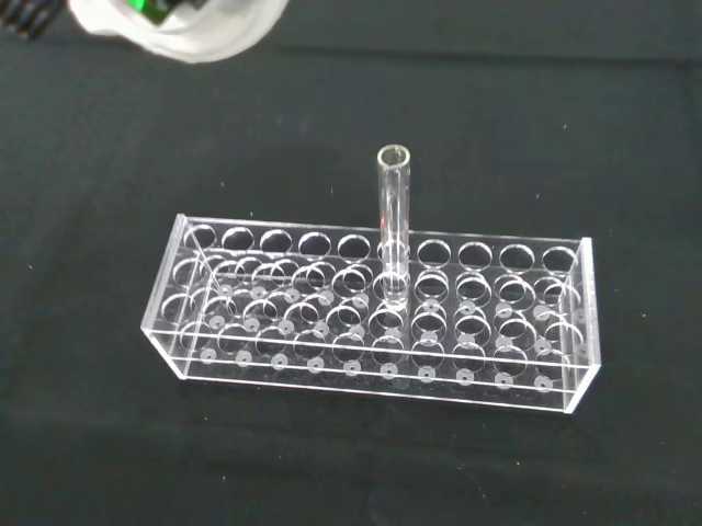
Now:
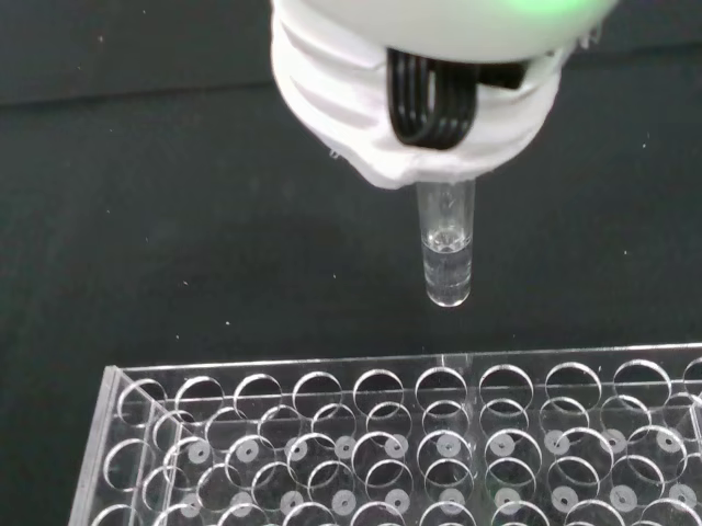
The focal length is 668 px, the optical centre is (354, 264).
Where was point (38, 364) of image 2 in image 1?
[111, 224]
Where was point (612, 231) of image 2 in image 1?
[530, 180]
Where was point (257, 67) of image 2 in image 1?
[289, 31]
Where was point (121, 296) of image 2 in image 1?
[173, 185]
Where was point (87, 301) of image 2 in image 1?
[148, 186]
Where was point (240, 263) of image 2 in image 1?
[263, 172]
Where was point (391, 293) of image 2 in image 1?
[369, 204]
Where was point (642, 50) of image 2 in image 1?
[578, 56]
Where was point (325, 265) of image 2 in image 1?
[325, 181]
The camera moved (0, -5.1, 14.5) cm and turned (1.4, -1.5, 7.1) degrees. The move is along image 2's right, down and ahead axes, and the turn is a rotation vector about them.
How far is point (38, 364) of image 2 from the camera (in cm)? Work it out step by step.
In image 1: (111, 224)
Lens distortion: small
With the camera's turn undone = (111, 224) rotated by (-1.4, 1.5, -7.1) degrees = (129, 270)
Shift in y = 270 - 364 = -94 px
Pixels from centre = 270 - 264 = 6 px
Depth = (focal length * move down - pixels from centre * move ahead) / shift = (668 * (-5.1) - 6 * 14.5) / (-94) = (-3406.8 - 87) / (-94) = -3493.8 / (-94) = 37.2 cm
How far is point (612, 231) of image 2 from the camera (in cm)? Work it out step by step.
In image 1: (530, 180)
Lens distortion: small
With the camera's turn undone = (530, 180) rotated by (-1.4, 1.5, -7.1) degrees = (537, 174)
Shift in x = 537 - 612 = -75 px
Pixels from centre = 537 - 354 = 183 px
Depth = (focal length * move right - pixels from centre * move ahead) / shift = (668 * 0 - 183 * 14.5) / (-75) = (0 - 2653.5) / (-75) = -2653.5 / (-75) = 35.4 cm
